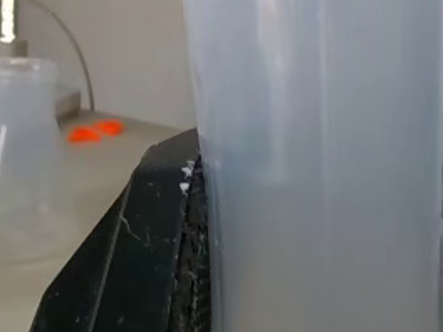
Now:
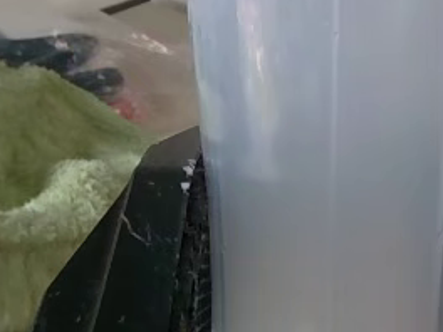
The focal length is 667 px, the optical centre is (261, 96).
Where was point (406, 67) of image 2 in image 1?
moved
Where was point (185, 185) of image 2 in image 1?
on the gripper
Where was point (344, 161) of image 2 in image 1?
moved
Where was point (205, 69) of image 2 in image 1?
moved
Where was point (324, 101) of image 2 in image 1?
moved
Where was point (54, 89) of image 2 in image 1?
out of view
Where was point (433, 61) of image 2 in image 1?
moved
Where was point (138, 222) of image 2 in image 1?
on the gripper
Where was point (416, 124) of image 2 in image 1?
moved
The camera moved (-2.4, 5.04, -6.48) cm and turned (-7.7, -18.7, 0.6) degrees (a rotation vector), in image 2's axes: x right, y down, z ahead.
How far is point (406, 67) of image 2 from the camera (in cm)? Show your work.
In image 1: it moved, so can't triangulate
Depth ≈ 6.7 cm
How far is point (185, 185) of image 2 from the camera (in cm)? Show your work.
In image 1: it moves with the camera, so can't triangulate
Depth ≈ 7.5 cm
